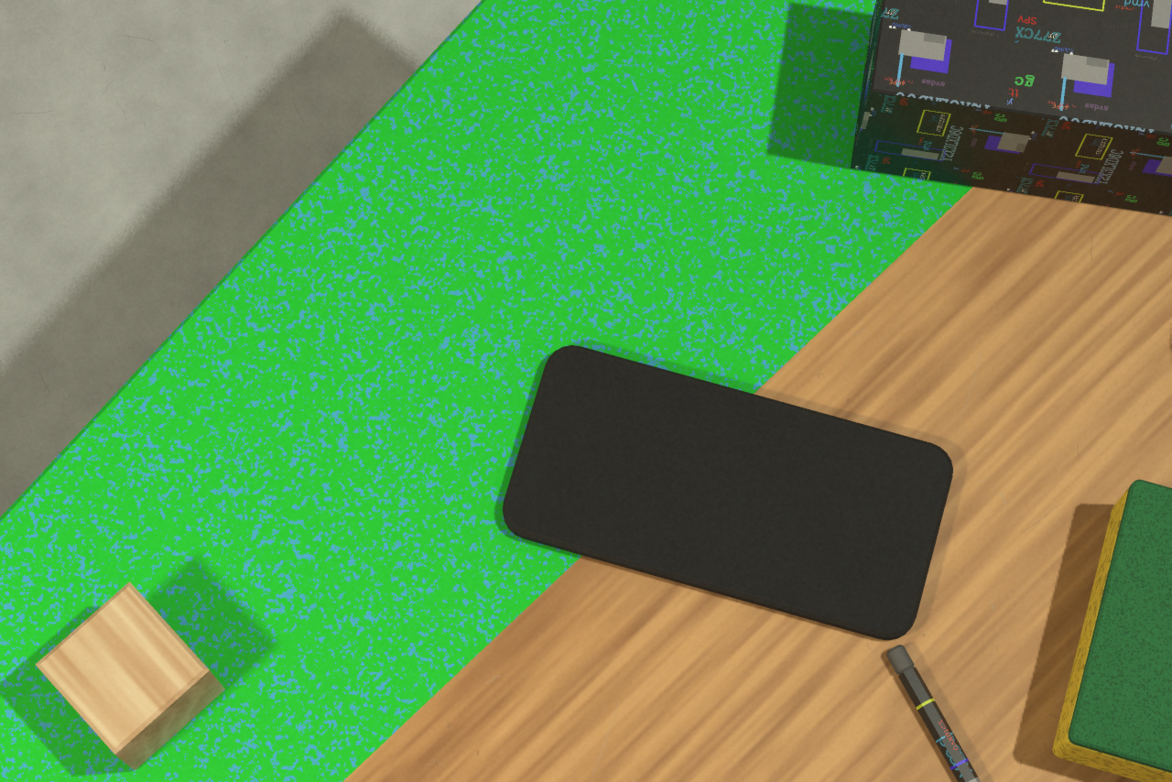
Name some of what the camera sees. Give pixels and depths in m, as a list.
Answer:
- phone (729,492): 0.942 m

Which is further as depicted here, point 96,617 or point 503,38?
point 503,38

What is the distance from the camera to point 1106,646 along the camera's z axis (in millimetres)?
896

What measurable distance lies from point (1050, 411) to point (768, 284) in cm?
11.3

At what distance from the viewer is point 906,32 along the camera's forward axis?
0.918 meters

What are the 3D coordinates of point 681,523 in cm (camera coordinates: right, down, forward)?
(3.4, 4.7, 93.9)

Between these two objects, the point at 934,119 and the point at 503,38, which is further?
the point at 503,38

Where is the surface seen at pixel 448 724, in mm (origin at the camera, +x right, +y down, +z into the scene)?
(-49, 118, 928)

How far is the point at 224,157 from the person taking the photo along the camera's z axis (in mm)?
1688

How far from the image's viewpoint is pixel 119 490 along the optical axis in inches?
37.49

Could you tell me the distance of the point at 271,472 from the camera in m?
0.954

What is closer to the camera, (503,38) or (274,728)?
(274,728)

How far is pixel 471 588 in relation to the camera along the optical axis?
37.07 inches

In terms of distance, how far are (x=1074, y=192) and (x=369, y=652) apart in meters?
0.310

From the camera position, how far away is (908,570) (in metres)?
0.934

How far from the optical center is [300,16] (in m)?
1.715

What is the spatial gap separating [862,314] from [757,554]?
10.2 cm

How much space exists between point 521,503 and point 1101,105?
0.248 meters
